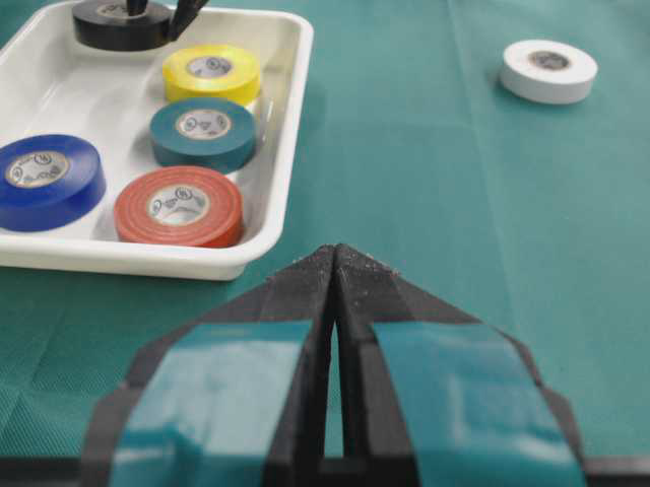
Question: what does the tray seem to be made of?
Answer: smooth, glossy plastic, it looks like

Question: Distance between the white tape roll at (549, 71) and pixel (590, 314) please
I need it in centimetres.
Answer: 23.7

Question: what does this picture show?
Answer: it shows a gripper over a green surface with a tray of colorful tape rolls on the left and another roll off on its own.

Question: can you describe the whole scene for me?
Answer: a white tray on a green surface holds rolls of tape in blue, red, teal, yellow and black. a white roll sits by itself outside the tray, over to the right. the gripper's dark fingers with teal pads reach in from the bottom of the view.

Question: Looking at this photo, is pixel (585, 25) farther from the camera than the green counter at (426, 203)? Yes or no?
Answer: yes

